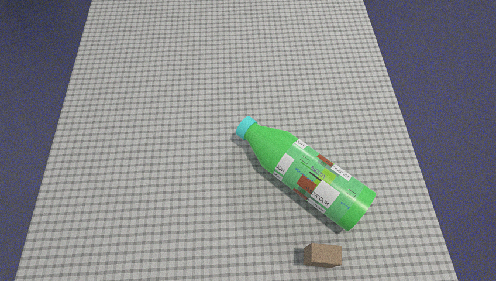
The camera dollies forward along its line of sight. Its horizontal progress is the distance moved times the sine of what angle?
27°
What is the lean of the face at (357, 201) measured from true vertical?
81°
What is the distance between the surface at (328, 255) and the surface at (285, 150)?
121 mm
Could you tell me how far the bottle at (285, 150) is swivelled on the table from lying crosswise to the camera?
40°
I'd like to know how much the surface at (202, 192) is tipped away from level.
0°
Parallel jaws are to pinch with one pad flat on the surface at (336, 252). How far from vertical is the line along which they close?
0°
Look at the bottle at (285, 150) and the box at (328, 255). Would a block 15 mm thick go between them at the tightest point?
yes
